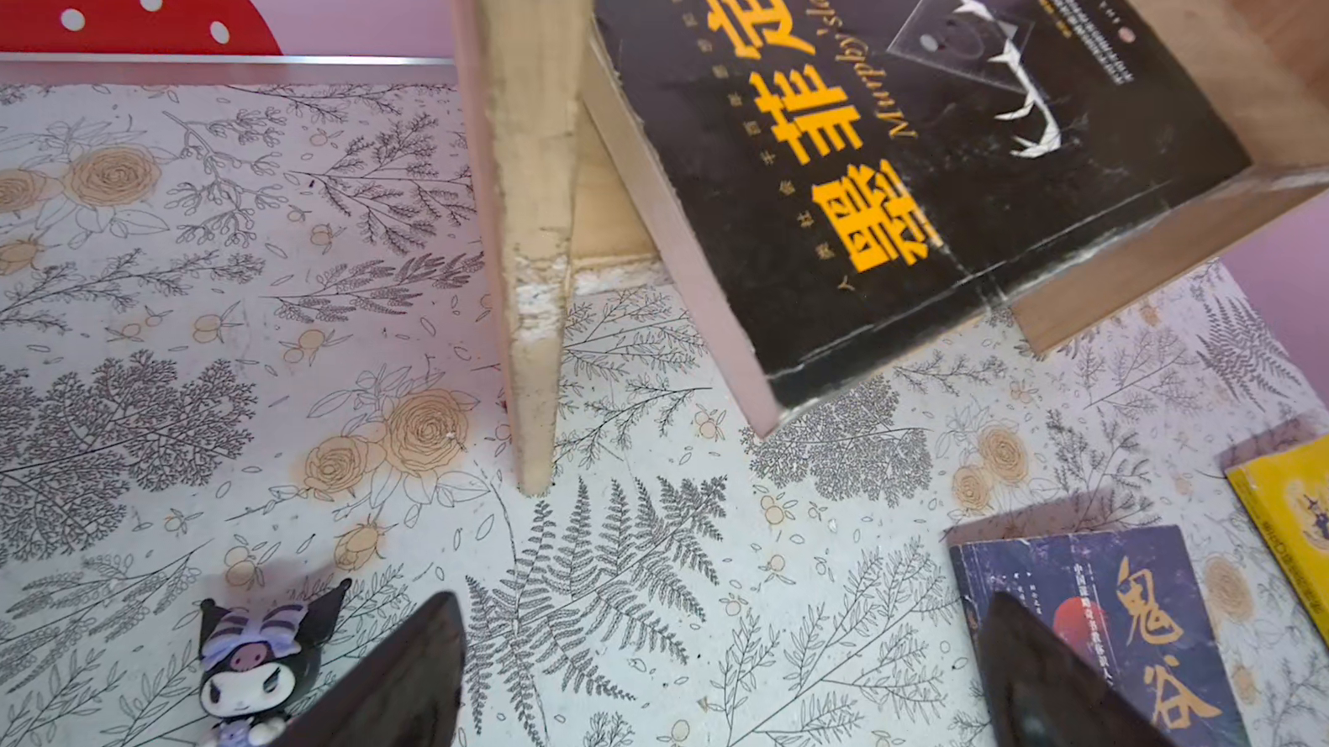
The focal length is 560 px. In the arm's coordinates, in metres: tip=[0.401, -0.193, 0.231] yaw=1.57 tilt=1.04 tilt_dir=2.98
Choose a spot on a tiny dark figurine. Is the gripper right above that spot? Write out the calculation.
Tiny dark figurine: at (259, 654)
Spot straight below the gripper: (604, 660)
Gap right in the picture ≈ -0.135 m
Gap up in the picture ≈ 0.002 m
Picture right, in the arm's axes = (cos(yaw), sin(yaw)) = (cos(1.57), sin(1.57)) = (0.001, 1.000)
Picture up, in the arm's axes = (-sin(yaw), cos(yaw)) = (-1.000, 0.001)
Move = gap right · picture right + gap up · picture up = -0.135 · (0.001, 1.000) + 0.002 · (-1.000, 0.001) = (-0.002, -0.135) m
Target = tip + move = (0.401, -0.193) + (-0.002, -0.135) = (0.399, -0.328) m
Length of the move = √((-0.002)² + (-0.135)²) = 0.135 m
Lined up (within 0.02 m)? 0.135 ≥ 0.02, so no
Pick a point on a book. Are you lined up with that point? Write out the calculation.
Book: at (893, 107)
Spot straight below the gripper: (604, 660)
Gap right in the picture ≈ 0.044 m
Gap up in the picture ≈ 0.112 m
Picture right, in the arm's axes = (cos(yaw), sin(yaw)) = (cos(1.57), sin(1.57)) = (0.001, 1.000)
Picture up, in the arm's axes = (-sin(yaw), cos(yaw)) = (-1.000, 0.001)
Move = gap right · picture right + gap up · picture up = 0.044 · (0.001, 1.000) + 0.112 · (-1.000, 0.001) = (-0.112, 0.044) m
Target = tip + move = (0.401, -0.193) + (-0.112, 0.044) = (0.289, -0.149) m
Length of the move = √((-0.112)² + 0.044²) = 0.120 m
Lined up (within 0.02 m)? 0.120 ≥ 0.02, so no
